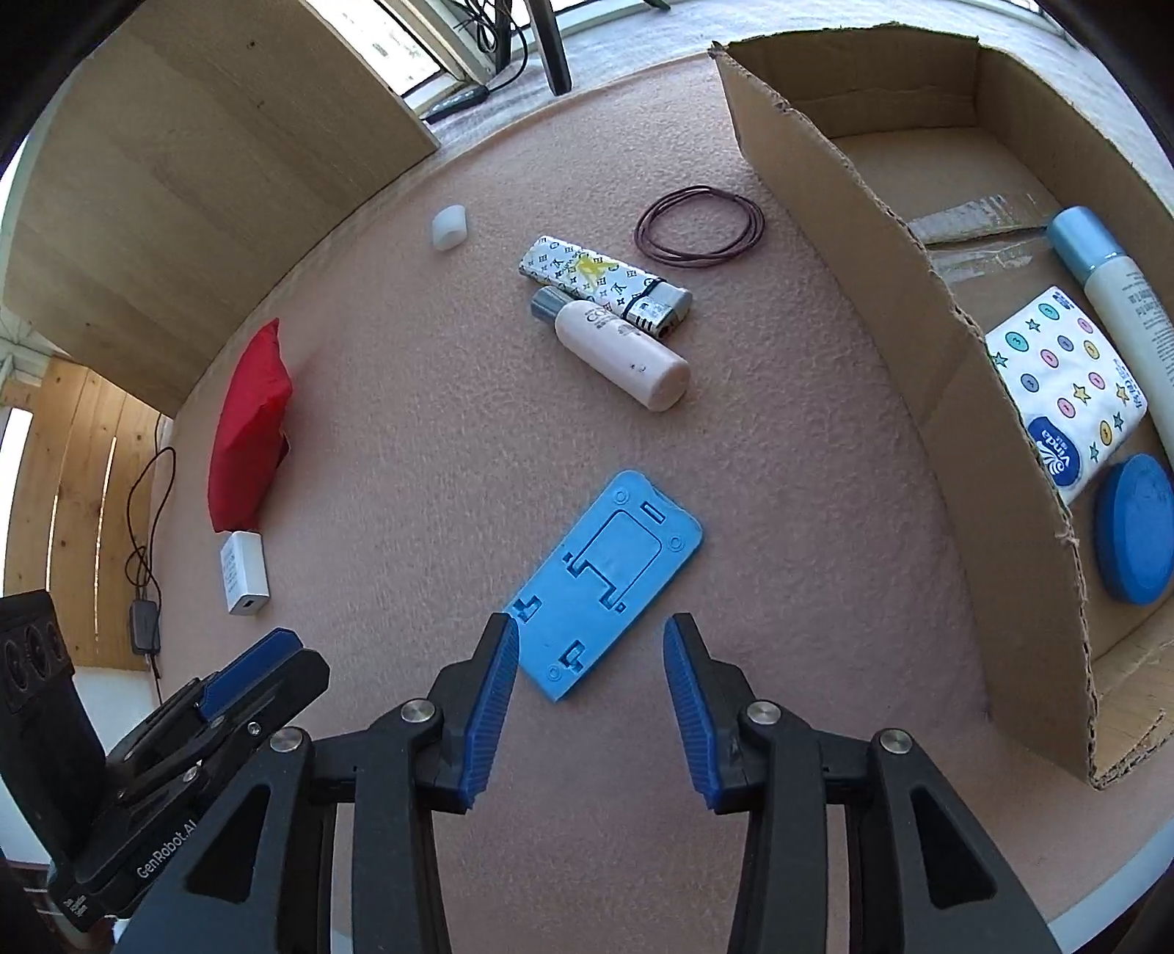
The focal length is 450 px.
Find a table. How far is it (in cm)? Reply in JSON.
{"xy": [441, 456], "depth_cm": 18.9}
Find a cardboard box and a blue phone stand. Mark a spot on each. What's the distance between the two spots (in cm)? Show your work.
Cardboard box: at (881, 243), depth: about 8.1 cm
Blue phone stand: at (606, 584), depth: about 14.1 cm
Difference across the image: about 11.3 cm
Depth difference = 14.1 - 8.1 = 6.0 cm
Distance = sqrt(difference across the image^2 + depth difference^2) = sqrt(11.3^2 + 6.0^2) = 12.8 cm
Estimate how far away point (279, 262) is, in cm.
31.5
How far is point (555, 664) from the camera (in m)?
0.141
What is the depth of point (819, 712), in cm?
11.4
